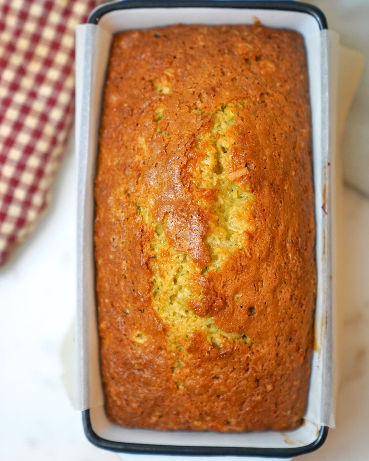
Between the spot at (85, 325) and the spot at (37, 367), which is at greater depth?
spot at (37, 367)

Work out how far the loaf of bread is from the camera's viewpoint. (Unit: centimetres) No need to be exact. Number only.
32

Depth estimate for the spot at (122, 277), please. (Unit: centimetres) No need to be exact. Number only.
34

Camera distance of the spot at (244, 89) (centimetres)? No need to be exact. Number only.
33

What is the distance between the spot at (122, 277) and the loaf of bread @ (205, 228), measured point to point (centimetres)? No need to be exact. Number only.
5

